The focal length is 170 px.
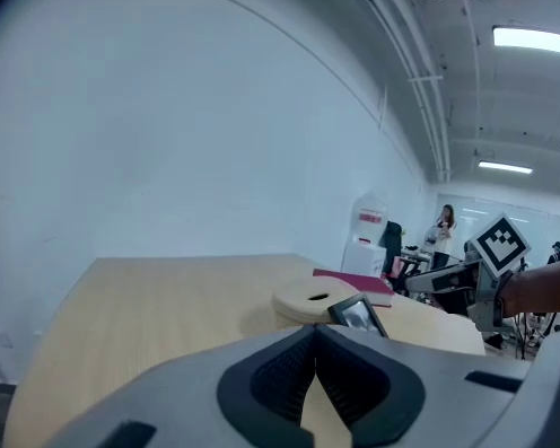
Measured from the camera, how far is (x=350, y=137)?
1297mm

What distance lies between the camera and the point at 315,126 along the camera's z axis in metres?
1.066

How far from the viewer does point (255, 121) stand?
2.726 feet

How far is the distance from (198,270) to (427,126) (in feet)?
10.860

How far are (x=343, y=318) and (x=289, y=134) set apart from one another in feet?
3.253

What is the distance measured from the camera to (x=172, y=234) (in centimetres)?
68.8

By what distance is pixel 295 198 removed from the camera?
105.3 cm

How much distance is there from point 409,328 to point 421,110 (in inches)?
108.99

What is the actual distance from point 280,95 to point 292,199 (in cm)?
62.0

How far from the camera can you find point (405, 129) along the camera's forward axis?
83.93 inches

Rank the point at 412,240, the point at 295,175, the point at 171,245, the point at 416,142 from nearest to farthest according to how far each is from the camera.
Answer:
1. the point at 171,245
2. the point at 295,175
3. the point at 416,142
4. the point at 412,240

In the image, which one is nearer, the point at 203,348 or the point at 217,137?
the point at 203,348

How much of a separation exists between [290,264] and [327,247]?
0.589m

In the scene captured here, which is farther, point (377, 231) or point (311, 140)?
point (377, 231)

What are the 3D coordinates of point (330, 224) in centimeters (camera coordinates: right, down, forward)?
(39.0, -0.3, 129.1)

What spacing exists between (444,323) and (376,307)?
238 mm

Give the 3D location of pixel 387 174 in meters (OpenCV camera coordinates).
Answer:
(1.325, -0.658, 1.856)

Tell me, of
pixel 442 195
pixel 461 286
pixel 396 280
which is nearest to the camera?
pixel 461 286

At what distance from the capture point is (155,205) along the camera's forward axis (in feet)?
2.094

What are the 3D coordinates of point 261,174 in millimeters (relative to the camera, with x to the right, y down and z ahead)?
(-101, -262, 899)

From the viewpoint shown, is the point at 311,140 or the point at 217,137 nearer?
the point at 217,137

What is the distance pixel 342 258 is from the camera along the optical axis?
1479mm

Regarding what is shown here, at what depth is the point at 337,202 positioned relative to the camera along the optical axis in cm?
130.5
